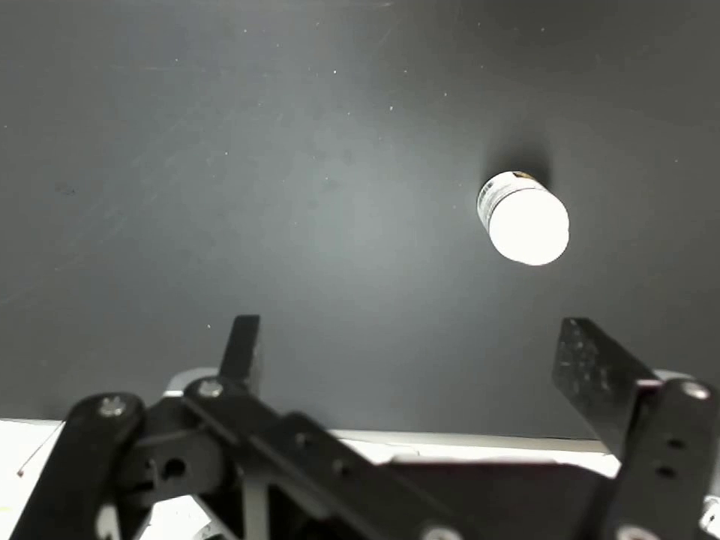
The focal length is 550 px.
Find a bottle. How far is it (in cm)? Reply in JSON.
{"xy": [525, 218], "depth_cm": 40.4}
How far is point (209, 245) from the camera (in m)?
0.542
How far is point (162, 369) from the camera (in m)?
0.610
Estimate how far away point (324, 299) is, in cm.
55.2
